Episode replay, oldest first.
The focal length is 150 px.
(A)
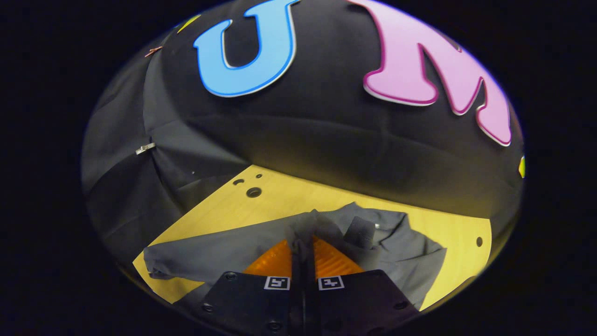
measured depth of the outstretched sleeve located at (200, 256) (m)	0.25
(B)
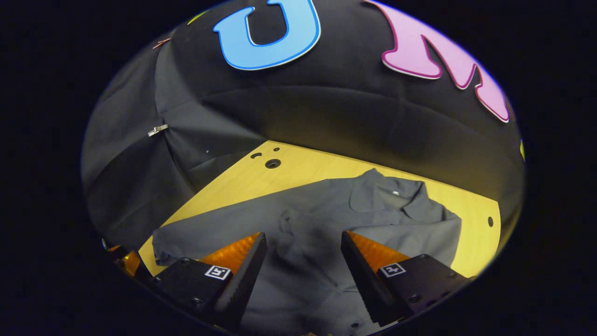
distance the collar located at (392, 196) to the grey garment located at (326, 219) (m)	0.19
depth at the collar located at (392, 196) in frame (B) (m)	0.32
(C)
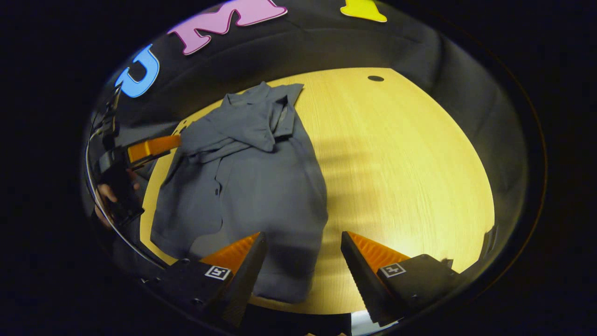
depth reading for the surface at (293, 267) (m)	0.17
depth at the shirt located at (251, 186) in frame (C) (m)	0.25
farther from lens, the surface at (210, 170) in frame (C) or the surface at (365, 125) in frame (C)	surface at (210, 170) in frame (C)
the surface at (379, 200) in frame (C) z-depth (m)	0.19
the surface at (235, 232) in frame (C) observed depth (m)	0.22
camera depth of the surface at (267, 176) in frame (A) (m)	0.57
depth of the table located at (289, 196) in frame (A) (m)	0.46
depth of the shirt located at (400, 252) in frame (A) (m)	0.24
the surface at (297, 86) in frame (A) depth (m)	0.22
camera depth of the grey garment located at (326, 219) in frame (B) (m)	0.29
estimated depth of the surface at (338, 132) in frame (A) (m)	0.28
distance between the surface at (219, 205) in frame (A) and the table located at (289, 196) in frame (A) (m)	0.24
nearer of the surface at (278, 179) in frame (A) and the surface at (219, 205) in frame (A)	surface at (219, 205) in frame (A)
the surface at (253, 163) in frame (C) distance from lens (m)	0.28
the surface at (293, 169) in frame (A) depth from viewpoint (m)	0.49
